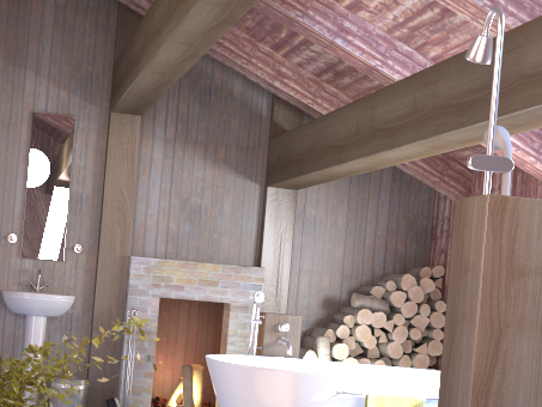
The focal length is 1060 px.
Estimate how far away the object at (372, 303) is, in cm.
872.1
